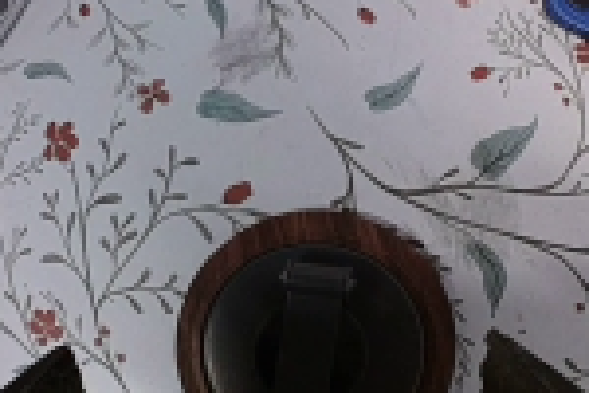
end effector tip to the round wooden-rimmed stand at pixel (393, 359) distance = 5.1 centimeters
